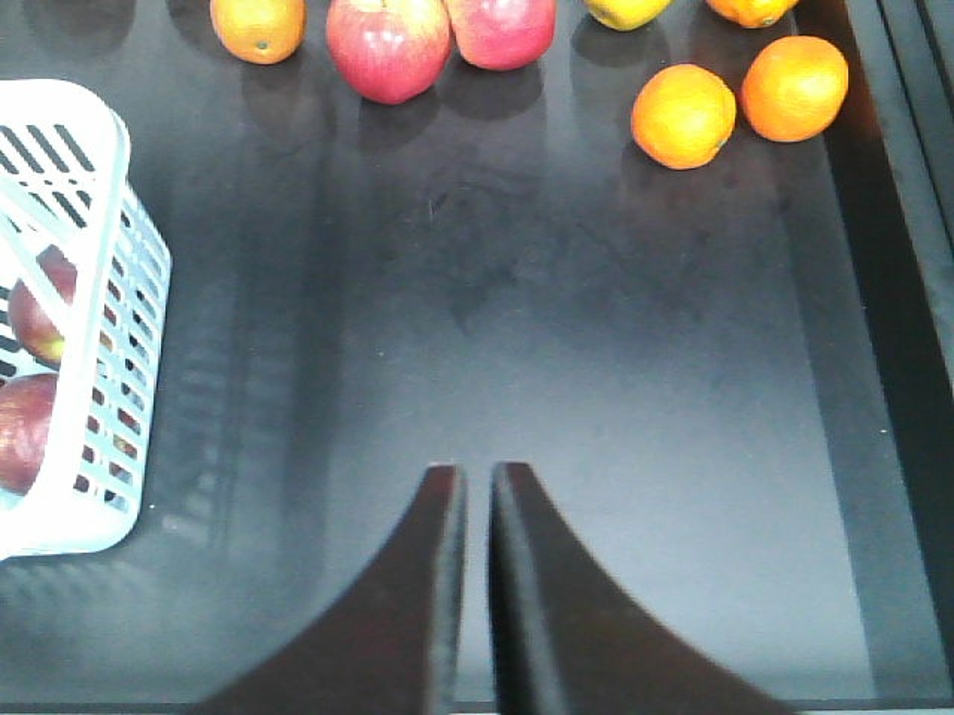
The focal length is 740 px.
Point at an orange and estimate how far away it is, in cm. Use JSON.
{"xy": [683, 110], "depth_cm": 52.5}
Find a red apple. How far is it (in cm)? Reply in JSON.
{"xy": [389, 45], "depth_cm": 54.6}
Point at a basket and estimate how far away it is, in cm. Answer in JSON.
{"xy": [67, 197], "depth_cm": 49.7}
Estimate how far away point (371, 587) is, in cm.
8.0
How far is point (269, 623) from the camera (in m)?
0.454
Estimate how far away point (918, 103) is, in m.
0.517
